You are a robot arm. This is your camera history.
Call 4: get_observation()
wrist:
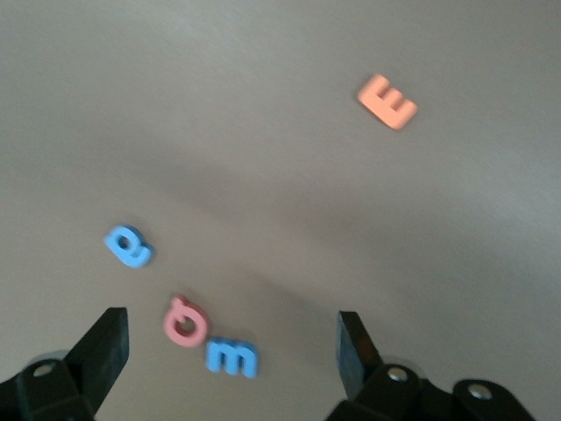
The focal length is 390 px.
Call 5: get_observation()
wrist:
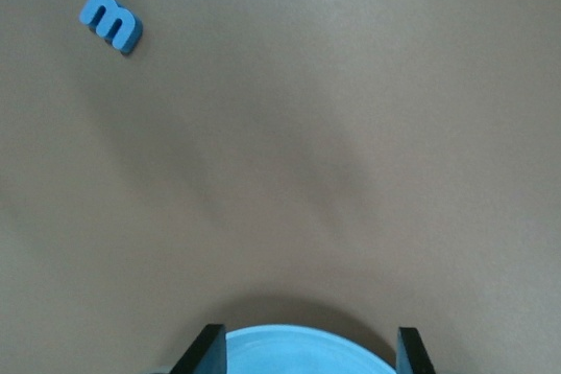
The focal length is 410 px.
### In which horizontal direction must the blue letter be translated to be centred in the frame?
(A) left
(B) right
(B) right

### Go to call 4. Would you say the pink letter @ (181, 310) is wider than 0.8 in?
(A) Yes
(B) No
(A) Yes

